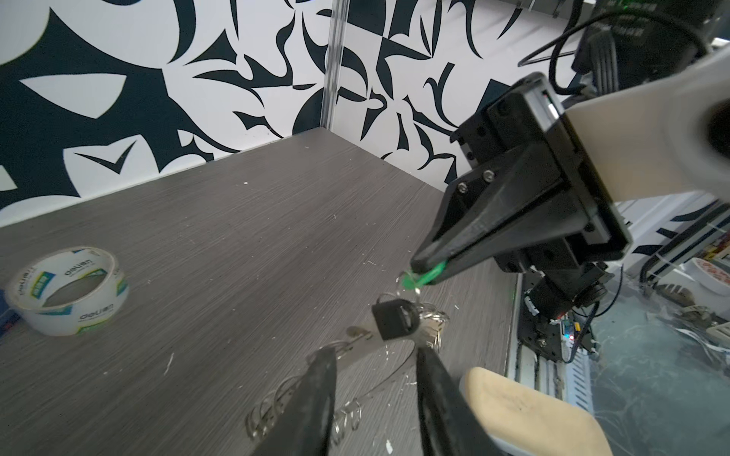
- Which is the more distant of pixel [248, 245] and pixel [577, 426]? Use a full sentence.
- Of pixel [248, 245] and pixel [577, 426], the one farther from the camera is pixel [248, 245].
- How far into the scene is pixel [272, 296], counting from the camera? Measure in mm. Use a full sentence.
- From the lens, pixel [272, 296] is about 388 mm away.
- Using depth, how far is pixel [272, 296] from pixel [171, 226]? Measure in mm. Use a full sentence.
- distance from pixel [272, 296] to pixel [171, 226] is roughly 222 mm
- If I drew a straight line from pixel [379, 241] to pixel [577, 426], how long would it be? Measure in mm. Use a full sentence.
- The estimated distance from pixel [577, 426] to pixel [379, 241] is 378 mm.
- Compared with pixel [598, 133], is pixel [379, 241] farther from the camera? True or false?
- true
